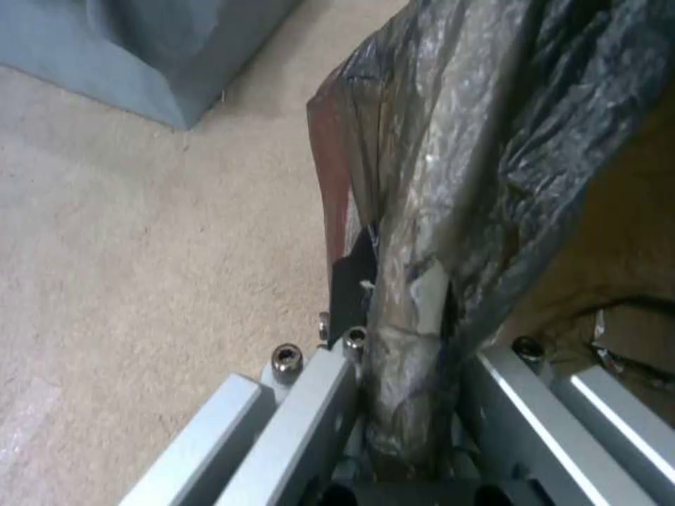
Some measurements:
Measure the surface at x=125, y=432 to the surface at x=167, y=91, straight line. Reply in plain English.

The distance of the surface at x=125, y=432 from the surface at x=167, y=91 is about 37.0 cm.

Assess if the surface at x=242, y=58 is at a larger distance from the camera than the surface at x=124, y=185. Yes or no?

yes

What is the true 3D distance from the surface at x=59, y=418 to the surface at x=124, y=185? Reply in plain English.

Going straight from the surface at x=59, y=418 to the surface at x=124, y=185 covers 27.1 cm.

At what distance from the camera does the surface at x=167, y=91 appear? Reply in plain English.

Seen from the camera, the surface at x=167, y=91 lies at a depth of 52.5 cm.

Which is further into the scene, the surface at x=84, y=34 or the surface at x=59, y=418? Reply in plain English.

Given the surface at x=84, y=34 and the surface at x=59, y=418, the farther one from the lens is the surface at x=84, y=34.

